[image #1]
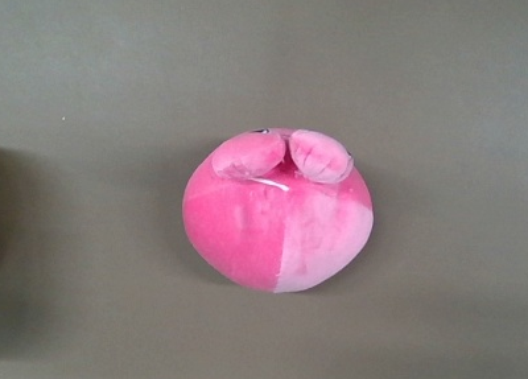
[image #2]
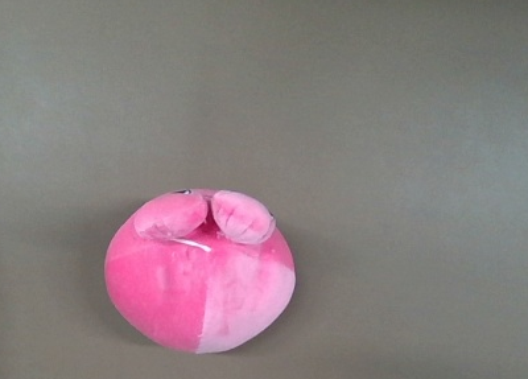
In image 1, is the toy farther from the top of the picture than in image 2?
No
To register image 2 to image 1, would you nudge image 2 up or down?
Up
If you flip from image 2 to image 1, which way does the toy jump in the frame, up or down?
Up
